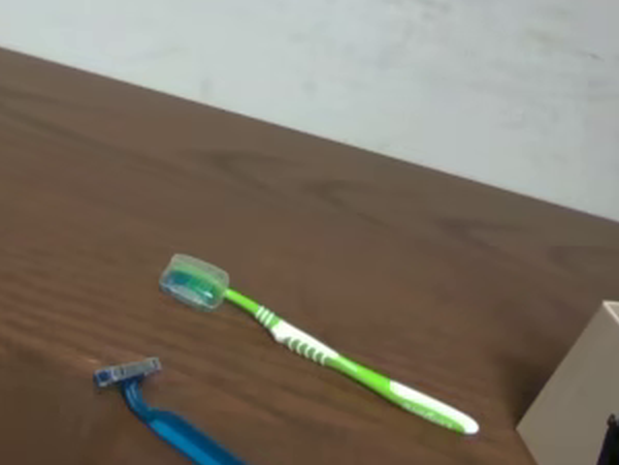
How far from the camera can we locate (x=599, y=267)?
0.576 m

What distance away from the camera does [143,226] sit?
42.3 centimetres

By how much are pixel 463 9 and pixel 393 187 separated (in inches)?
6.18

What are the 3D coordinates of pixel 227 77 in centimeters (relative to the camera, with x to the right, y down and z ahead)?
(-7.3, -13.8, 59.2)

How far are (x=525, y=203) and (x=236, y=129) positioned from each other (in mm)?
278

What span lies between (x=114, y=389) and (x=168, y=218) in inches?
6.09

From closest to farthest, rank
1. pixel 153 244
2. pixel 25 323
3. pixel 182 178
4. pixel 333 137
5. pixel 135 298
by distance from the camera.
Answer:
pixel 25 323
pixel 135 298
pixel 153 244
pixel 182 178
pixel 333 137

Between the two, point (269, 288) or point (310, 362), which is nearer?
point (310, 362)

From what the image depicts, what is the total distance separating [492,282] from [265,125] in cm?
24.3

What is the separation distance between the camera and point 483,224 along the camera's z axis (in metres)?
0.576

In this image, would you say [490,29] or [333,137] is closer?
[490,29]

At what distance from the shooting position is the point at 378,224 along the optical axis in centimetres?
52.0

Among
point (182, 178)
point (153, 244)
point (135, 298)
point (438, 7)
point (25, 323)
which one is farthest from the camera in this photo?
point (438, 7)

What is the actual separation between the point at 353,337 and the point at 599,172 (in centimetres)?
36.1

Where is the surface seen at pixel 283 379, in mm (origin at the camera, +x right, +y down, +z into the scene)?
(-14, 76, 350)

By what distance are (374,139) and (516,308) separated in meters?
0.216

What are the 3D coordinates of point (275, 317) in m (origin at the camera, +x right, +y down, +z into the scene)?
(-0.020, 0.047, 0.372)

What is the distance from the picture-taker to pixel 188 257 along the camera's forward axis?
1.260ft

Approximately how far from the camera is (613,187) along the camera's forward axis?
648 millimetres

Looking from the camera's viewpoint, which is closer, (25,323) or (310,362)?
(25,323)

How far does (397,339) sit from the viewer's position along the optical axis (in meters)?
0.410

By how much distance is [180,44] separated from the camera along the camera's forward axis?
0.576 metres

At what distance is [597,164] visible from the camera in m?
0.636
